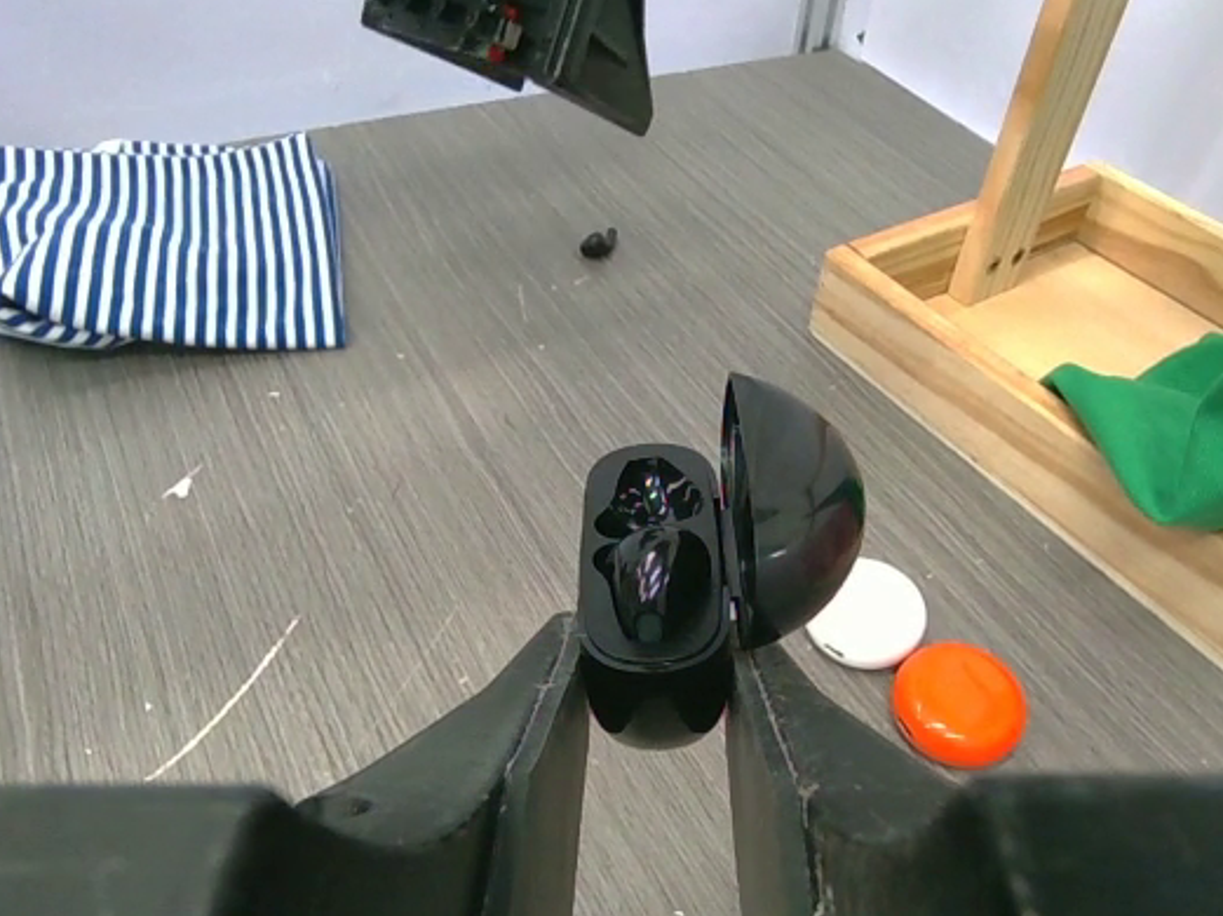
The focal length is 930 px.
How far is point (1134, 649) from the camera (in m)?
0.384
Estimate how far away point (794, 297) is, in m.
0.540
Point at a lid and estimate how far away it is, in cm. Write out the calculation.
Location: (789, 475)
Endpoints: (728, 511), (861, 503)
Size in the image = sqrt((861 - 728)^2 + (511 - 503)^2) = 133 px
Actual size ≈ 1.7 cm
Distance from the camera = focal length * actual size / size in the image = 930 * 1.7 / 133 = 11.9 cm
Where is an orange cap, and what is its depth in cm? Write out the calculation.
Location: (956, 703)
Endpoints: (895, 683), (1025, 727)
Size in the image = sqrt((1025 - 895)^2 + (727 - 683)^2) = 137 px
Actual size ≈ 4.8 cm
Distance from the camera = focal length * actual size / size in the image = 930 * 4.8 / 137 = 32.6 cm
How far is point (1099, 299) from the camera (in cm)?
55.4
